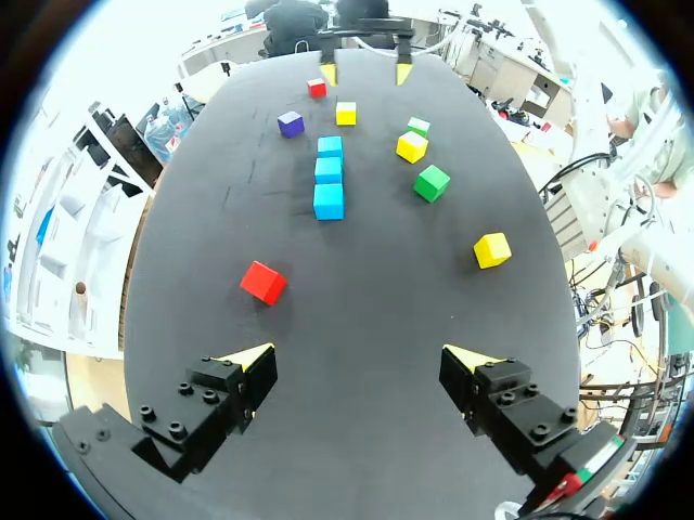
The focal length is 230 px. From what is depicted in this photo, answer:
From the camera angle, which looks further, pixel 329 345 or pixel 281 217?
pixel 281 217

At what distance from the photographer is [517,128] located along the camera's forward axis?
128.2 centimetres

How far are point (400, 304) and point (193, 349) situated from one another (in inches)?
9.49

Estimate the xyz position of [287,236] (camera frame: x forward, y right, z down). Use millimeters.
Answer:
(251, -79, -32)

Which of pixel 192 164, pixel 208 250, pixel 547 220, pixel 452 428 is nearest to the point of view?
pixel 452 428

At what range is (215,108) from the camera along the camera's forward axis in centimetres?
36.8

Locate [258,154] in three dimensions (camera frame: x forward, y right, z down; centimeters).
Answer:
(29.9, -15.2, -17.1)

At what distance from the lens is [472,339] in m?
0.21

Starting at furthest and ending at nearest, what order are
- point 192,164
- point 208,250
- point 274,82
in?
point 274,82 → point 192,164 → point 208,250

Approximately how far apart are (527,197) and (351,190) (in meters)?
0.28

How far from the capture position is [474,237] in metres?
0.25

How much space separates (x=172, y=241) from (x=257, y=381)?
11.34 inches

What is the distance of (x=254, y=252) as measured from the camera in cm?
24.3

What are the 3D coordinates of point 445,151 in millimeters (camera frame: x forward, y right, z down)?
(307, 137, -178)

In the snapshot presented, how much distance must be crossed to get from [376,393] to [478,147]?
39.7 centimetres

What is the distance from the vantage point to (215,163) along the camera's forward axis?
297 millimetres

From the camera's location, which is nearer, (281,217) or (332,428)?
(332,428)

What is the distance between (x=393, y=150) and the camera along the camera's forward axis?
302 millimetres

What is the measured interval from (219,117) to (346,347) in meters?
0.51

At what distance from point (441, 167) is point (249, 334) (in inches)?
12.88

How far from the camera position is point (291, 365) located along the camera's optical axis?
0.665 ft

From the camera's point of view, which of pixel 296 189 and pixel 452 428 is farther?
pixel 296 189

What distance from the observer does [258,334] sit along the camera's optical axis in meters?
0.21
